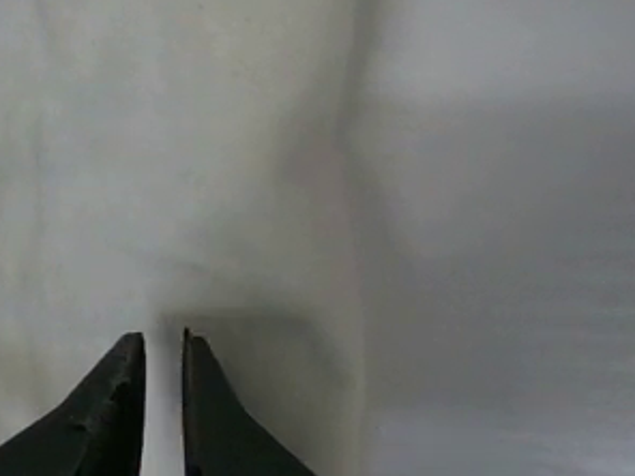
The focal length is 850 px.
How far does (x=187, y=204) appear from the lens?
14.1 cm

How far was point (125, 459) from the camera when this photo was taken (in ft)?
0.292

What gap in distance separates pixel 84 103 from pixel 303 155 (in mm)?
38

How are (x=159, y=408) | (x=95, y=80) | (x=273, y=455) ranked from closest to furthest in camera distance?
1. (x=273, y=455)
2. (x=159, y=408)
3. (x=95, y=80)

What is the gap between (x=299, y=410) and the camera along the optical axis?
15.3cm

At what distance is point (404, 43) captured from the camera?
0.142 meters

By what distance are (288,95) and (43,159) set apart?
0.143ft

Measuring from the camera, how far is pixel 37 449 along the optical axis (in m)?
0.090

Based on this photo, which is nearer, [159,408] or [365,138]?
[159,408]

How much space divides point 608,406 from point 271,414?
0.190 ft

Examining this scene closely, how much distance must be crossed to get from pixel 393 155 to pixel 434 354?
0.036 metres

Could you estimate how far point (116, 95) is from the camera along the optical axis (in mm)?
137

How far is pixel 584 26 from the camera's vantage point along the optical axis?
0.456ft

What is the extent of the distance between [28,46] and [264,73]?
4.0 cm

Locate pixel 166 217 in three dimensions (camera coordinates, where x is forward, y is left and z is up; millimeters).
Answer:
(142, 26, 3)

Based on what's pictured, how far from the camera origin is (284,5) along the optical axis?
13.3cm

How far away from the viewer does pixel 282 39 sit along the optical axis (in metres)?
0.135

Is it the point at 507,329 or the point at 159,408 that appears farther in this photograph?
the point at 507,329

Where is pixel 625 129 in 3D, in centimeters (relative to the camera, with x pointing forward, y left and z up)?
(14.1, -4.8, 1.7)

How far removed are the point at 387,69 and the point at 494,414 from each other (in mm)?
63

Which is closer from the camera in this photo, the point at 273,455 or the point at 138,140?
the point at 273,455

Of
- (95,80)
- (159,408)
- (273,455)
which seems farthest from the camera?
(95,80)

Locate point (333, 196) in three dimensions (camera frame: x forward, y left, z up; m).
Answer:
(0.144, -0.002, 0.007)
